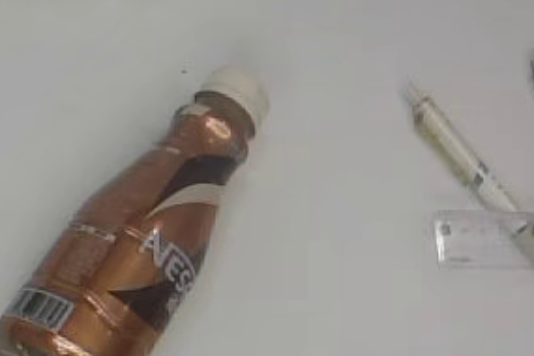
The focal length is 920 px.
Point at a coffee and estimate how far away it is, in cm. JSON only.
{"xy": [133, 240], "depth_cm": 36.7}
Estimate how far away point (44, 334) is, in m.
0.349
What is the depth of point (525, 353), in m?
0.456
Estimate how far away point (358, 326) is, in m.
0.438
